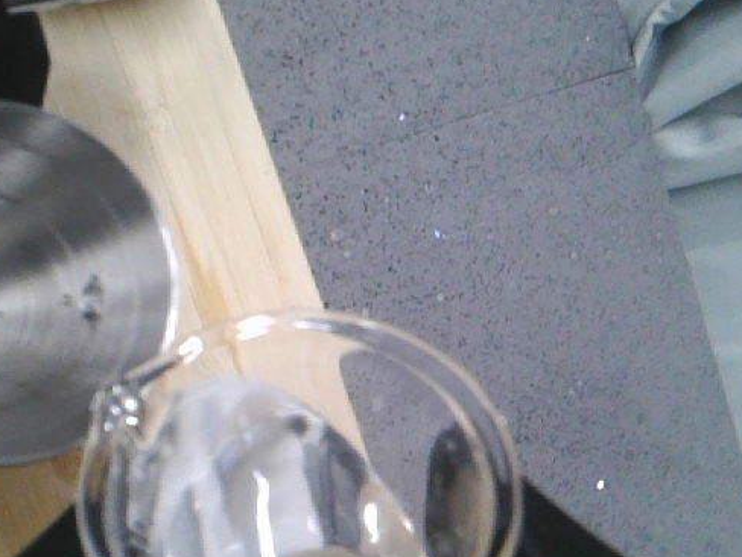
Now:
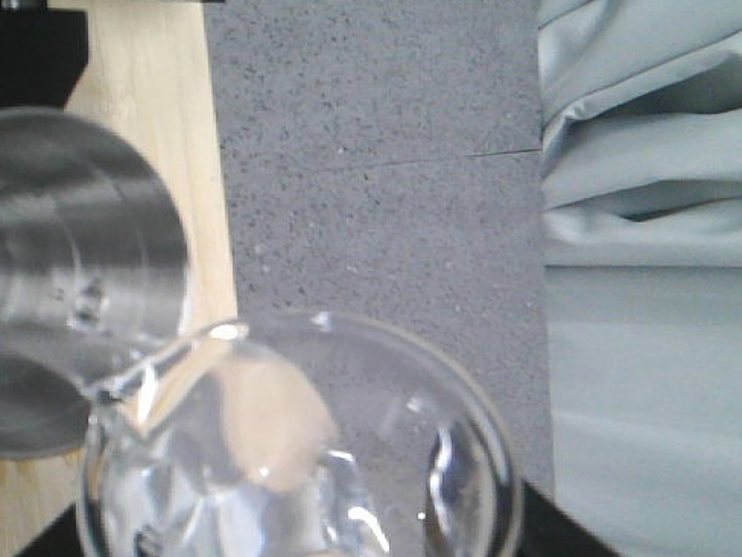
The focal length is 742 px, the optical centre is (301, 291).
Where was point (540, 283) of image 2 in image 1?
[667, 210]
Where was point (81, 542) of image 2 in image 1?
on the gripper
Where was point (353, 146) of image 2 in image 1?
[415, 109]
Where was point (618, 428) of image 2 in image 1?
out of view
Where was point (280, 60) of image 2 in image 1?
[316, 39]
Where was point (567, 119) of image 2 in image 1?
[656, 25]
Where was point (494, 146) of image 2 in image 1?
[578, 75]
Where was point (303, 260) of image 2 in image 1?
[386, 238]
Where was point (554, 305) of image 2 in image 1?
[689, 231]
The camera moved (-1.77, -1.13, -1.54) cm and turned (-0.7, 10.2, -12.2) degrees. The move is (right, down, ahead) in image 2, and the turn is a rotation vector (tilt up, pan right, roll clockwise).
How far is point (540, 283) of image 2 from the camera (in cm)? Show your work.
Match in image 1: (667, 210)
Lens distortion: small
Without the rotation = (667, 210) rotated by (0.7, -10.2, 12.2) degrees = (525, 267)
Parallax in y = 267 - 283 = -16 px
Pixels from centre = 267 - 291 = -24 px
Depth = (focal length × move down - pixels from centre × move ahead) / parallax = (742 × (-1.13) - (-24) × (-1.54)) / (-16) = (-838.46 - 36.96) / (-16) = -875.42 / (-16) = 54.7 cm
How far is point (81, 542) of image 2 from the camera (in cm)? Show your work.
Match in image 1: it moves with the camera, so can't triangulate
Estimated depth ≈ 8.4 cm
